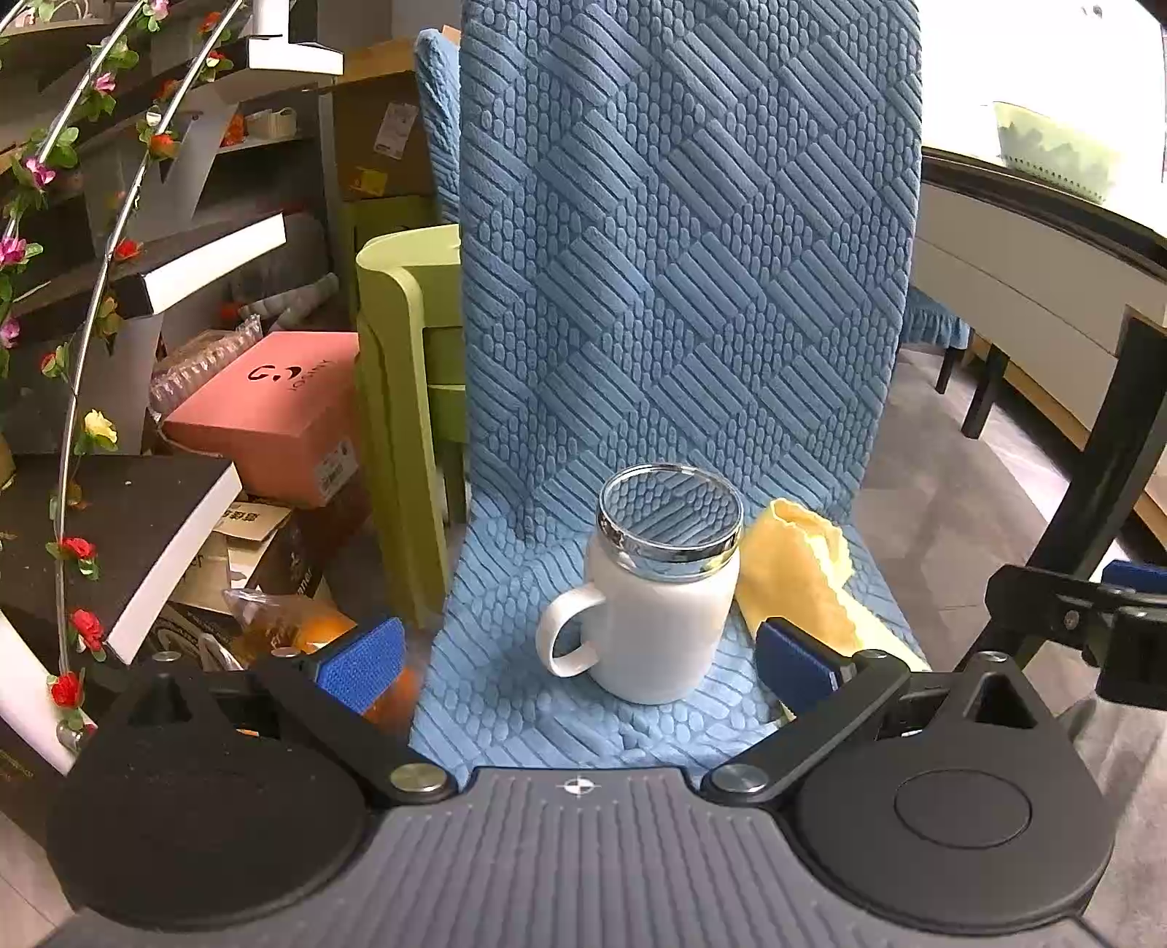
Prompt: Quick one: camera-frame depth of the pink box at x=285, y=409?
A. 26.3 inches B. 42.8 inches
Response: A

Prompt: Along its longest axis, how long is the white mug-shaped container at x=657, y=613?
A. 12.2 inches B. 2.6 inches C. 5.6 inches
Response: C

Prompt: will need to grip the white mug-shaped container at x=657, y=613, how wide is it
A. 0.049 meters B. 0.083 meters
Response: B

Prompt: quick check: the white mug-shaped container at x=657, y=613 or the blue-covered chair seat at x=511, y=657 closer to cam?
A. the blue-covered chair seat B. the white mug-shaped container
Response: B

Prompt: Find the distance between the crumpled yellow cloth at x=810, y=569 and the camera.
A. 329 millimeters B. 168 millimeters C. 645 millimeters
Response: A

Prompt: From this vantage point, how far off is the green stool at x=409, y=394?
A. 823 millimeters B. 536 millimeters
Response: B

